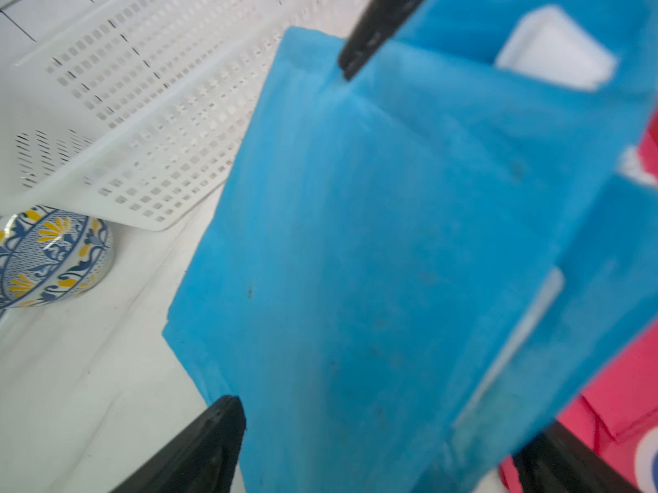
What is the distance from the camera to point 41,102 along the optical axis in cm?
37.5

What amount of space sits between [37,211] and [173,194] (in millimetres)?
84

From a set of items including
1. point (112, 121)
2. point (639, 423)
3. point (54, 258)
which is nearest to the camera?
point (639, 423)

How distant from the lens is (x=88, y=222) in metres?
0.249

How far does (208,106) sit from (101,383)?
0.223m

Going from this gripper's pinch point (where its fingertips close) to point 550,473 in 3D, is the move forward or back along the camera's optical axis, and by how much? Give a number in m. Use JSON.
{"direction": "back", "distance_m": 0.030}

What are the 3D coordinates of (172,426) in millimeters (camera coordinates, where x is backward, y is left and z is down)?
(-209, 108, 119)

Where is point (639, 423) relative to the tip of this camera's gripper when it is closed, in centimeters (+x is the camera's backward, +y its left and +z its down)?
(-2.7, -14.5, 3.4)

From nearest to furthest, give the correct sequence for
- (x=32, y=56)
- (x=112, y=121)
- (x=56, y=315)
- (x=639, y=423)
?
(x=639, y=423) → (x=56, y=315) → (x=32, y=56) → (x=112, y=121)

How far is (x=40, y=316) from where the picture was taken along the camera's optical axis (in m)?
0.293

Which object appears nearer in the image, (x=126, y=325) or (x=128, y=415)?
(x=128, y=415)

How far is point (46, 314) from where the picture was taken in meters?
0.292

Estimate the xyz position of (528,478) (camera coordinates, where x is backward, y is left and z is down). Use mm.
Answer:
(-74, -58, 63)

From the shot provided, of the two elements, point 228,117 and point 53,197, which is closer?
point 53,197

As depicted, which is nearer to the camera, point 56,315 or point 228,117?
point 228,117

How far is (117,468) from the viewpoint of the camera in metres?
0.209

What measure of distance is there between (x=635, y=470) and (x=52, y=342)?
1.386 feet

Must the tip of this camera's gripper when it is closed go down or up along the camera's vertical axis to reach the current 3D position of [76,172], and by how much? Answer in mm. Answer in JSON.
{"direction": "up", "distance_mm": 95}

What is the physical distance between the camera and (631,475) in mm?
116

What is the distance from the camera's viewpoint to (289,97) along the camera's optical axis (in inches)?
4.82

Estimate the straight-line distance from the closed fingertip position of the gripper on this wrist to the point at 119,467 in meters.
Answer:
0.214

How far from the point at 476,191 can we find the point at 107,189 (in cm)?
25.6

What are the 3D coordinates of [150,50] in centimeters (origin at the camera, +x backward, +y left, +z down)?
(-39.1, 23.1, -24.1)

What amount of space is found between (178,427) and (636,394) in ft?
0.917

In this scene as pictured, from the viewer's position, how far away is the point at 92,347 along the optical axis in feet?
0.850

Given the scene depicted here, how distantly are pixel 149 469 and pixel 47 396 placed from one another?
0.270 m

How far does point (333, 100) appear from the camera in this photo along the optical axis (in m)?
0.094
